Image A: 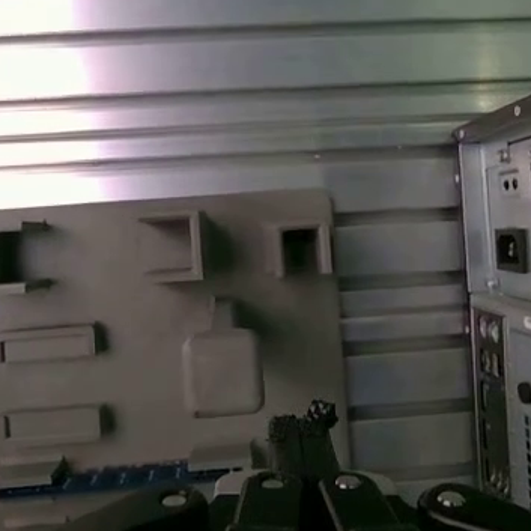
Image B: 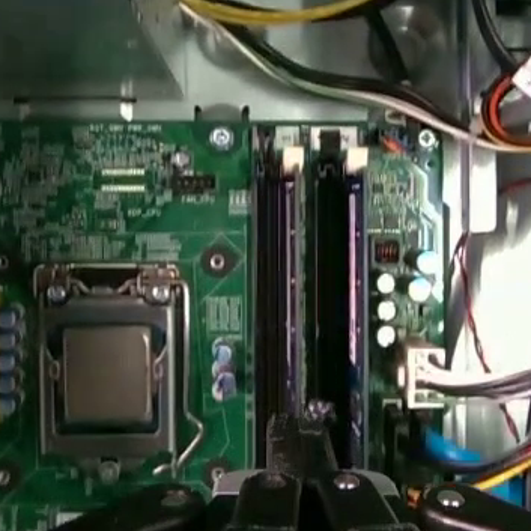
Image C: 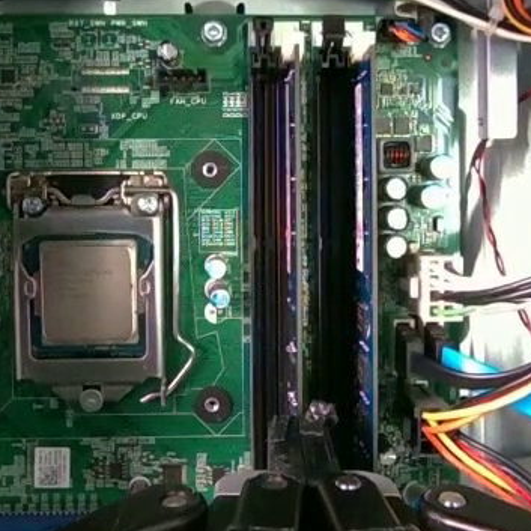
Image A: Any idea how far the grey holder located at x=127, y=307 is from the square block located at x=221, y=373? 5.9 in
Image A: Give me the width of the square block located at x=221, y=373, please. 1.1 in
